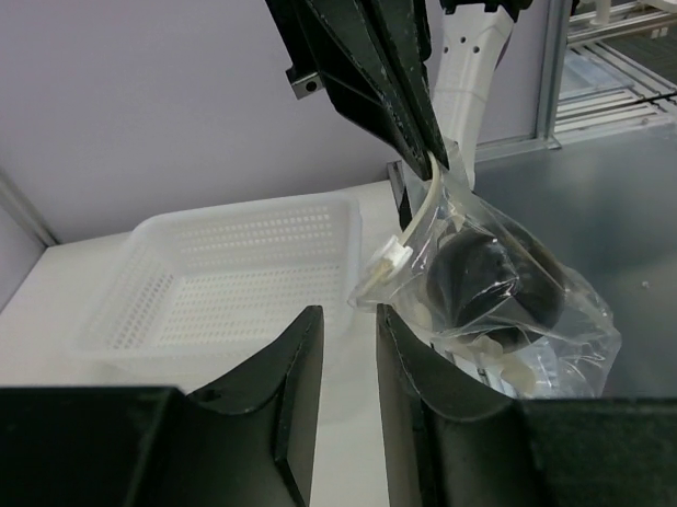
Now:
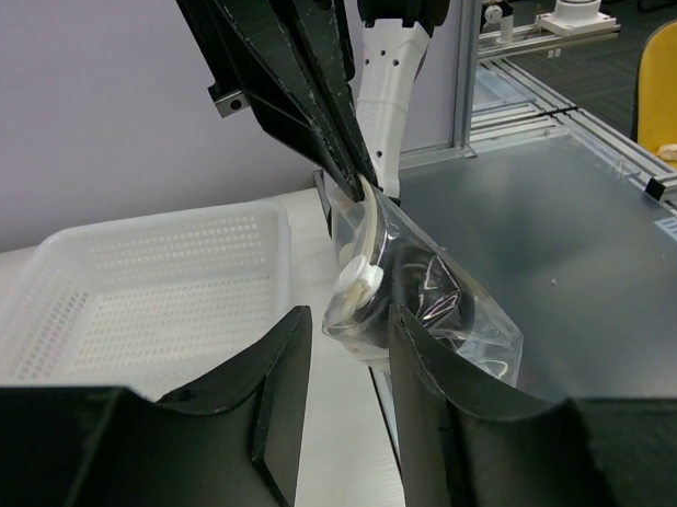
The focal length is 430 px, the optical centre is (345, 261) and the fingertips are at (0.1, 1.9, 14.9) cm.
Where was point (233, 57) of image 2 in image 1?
[309, 37]
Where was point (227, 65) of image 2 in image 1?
[303, 45]
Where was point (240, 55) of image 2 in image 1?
[316, 34]
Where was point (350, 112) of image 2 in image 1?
[422, 87]
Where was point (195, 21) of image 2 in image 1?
[274, 3]
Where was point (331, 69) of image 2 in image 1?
[404, 44]
